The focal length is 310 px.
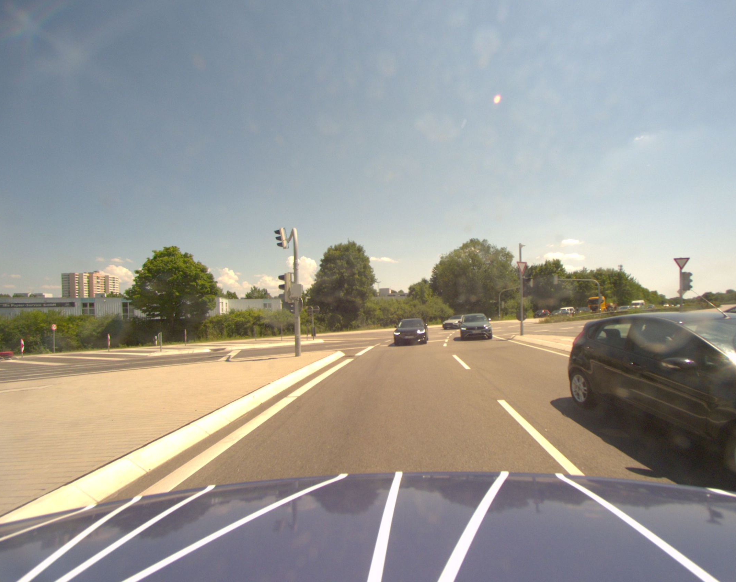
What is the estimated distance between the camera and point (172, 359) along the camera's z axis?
1926cm

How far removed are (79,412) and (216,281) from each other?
39.0 m

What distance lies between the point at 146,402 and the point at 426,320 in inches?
1811

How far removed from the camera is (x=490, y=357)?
1042cm

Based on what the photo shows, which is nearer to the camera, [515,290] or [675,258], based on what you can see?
[675,258]

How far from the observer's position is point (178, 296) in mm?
37675

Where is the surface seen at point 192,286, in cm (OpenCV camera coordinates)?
(-1993, -42, 3850)

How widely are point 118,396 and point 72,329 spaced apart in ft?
130

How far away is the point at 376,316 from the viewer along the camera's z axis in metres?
47.8

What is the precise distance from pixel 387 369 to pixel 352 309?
125 feet

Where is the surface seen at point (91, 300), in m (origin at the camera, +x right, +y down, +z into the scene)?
(-51.36, 2.14, 64.60)

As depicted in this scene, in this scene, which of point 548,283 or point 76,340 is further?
point 548,283

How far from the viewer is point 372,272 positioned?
4991 cm

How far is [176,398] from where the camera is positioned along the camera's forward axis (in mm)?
6895

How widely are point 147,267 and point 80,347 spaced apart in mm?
10640

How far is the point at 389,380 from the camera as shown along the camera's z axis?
762 centimetres

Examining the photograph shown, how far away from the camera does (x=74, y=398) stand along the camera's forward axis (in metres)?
7.97

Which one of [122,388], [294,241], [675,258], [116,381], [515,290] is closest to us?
[122,388]

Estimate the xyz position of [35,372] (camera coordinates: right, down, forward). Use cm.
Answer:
(-1668, 421, 1743)

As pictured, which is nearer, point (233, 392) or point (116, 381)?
point (233, 392)

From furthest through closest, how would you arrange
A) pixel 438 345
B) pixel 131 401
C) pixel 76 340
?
pixel 76 340 > pixel 438 345 > pixel 131 401

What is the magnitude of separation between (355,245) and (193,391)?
43.0m

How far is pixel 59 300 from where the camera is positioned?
63.5 meters
